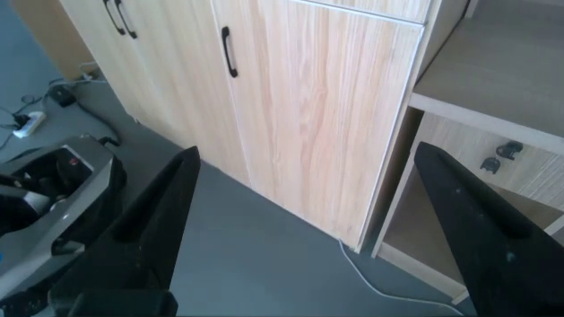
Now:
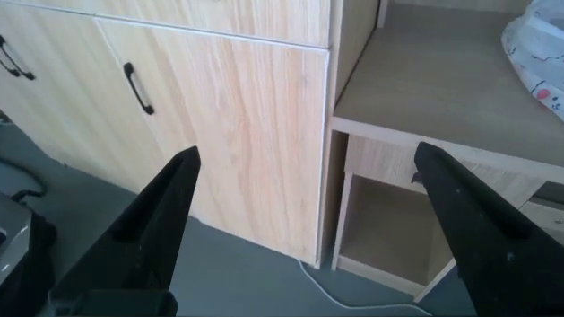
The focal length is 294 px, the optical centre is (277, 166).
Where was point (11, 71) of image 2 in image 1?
[118, 29]
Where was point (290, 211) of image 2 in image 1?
[346, 187]
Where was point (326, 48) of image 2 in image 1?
[422, 23]
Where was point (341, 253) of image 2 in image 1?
[384, 240]
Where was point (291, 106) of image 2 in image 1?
[373, 79]
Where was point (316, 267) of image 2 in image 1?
[357, 251]
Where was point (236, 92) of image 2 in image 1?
[322, 61]
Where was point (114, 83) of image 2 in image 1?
[208, 45]
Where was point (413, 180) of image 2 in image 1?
[483, 166]
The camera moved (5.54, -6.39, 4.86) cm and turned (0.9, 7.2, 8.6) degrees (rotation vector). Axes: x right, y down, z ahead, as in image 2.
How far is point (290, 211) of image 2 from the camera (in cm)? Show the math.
Same point in image 1: (346, 187)
Lens distortion: small
Corrected for the turn = (346, 187) rotated by (-0.9, -7.2, -8.6) degrees = (311, 184)
Disparity in y = 184 - 211 = -27 px
Pixels from centre = 184 - 166 = 18 px
Depth = (focal length * move down - pixels from centre * move ahead) / disparity = (294 * (-6.39) - 18 * 4.86) / (-27) = (-1878.66 - 87.48) / (-27) = -1966.14 / (-27) = 72.8 cm
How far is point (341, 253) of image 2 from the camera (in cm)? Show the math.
Same point in image 1: (384, 240)
Lens distortion: small
Corrected for the turn = (384, 240) rotated by (-0.9, -7.2, -8.6) degrees = (354, 228)
Disparity in y = 228 - 253 = -25 px
Pixels from centre = 228 - 166 = 62 px
Depth = (focal length * move down - pixels from centre * move ahead) / disparity = (294 * (-6.39) - 62 * 4.86) / (-25) = (-1878.66 - 301.32) / (-25) = -2179.98 / (-25) = 87.2 cm
